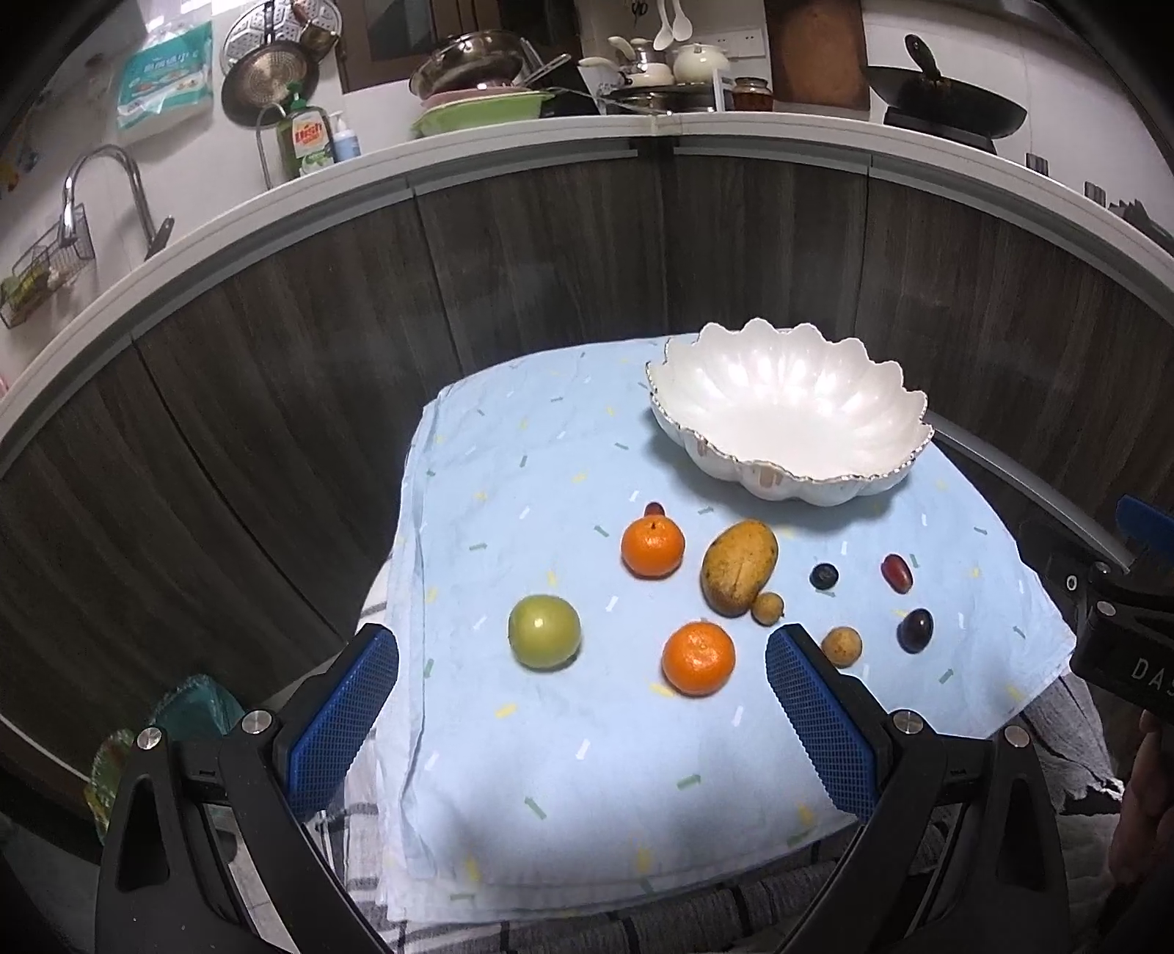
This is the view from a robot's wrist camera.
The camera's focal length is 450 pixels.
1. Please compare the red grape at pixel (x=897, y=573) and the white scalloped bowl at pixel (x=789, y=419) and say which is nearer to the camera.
red grape
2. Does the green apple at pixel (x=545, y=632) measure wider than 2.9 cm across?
yep
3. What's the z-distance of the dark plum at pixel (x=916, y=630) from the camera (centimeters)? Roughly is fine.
24
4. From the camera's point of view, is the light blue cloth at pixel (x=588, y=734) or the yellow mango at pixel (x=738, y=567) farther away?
yellow mango
